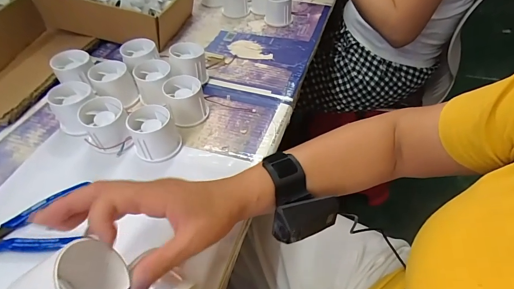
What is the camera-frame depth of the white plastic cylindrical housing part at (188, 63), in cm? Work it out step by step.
Edge pixels: (201, 46), (201, 83)
True size across the view ~ 6.0 cm
Size in the image = 83 - 46 = 37 px
Focal length ~ 310 px
Distance from the camera = focal length * true size / size in the image = 310 * 6.0 / 37 = 50.3 cm
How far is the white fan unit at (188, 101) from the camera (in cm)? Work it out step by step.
Edge pixels: (178, 75), (194, 126)
True size across the view ~ 7.5 cm
Size in the image = sqrt((194 - 178)**2 + (126 - 75)**2) = 53 px
Distance from the camera = focal length * true size / size in the image = 310 * 7.5 / 53 = 43.9 cm
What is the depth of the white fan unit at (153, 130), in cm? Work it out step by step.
Edge pixels: (143, 105), (165, 160)
True size across the view ~ 7.6 cm
Size in the image = sqrt((165 - 143)**2 + (160 - 105)**2) = 59 px
Distance from the camera = focal length * true size / size in the image = 310 * 7.6 / 59 = 39.9 cm
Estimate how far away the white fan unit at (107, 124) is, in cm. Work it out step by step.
Edge pixels: (104, 96), (104, 152)
True size across the view ~ 7.2 cm
Size in the image = 152 - 96 = 56 px
Distance from the camera = focal length * true size / size in the image = 310 * 7.2 / 56 = 39.9 cm
